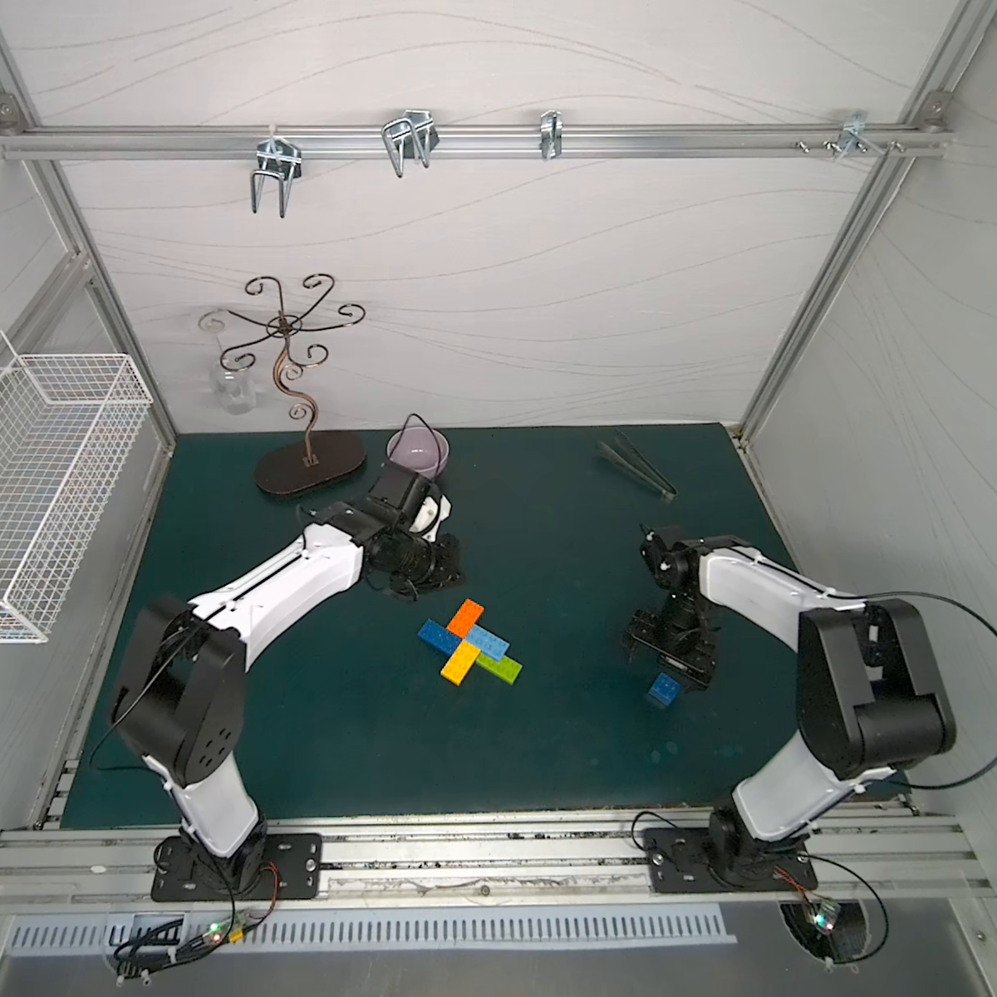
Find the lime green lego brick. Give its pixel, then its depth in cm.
(508, 670), 91.0 cm
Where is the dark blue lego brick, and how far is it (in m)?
(431, 631), 0.944 m
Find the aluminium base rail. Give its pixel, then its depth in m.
(608, 861), 0.771 m
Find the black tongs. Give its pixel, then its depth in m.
(651, 478), 1.154 m
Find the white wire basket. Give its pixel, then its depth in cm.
(47, 445), 77.7 cm
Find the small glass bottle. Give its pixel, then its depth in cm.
(235, 389), 99.6 cm
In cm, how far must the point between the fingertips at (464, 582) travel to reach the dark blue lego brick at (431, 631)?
12.8
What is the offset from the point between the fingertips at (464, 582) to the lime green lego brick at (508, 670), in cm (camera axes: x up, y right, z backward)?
-13.9, 6.8, -4.6
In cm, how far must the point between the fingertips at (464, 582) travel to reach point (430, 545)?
10.4
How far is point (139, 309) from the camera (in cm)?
103.8
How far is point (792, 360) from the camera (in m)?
1.109
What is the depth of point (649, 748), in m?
0.845
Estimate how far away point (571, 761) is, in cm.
84.1
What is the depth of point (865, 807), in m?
0.815
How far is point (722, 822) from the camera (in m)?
0.677
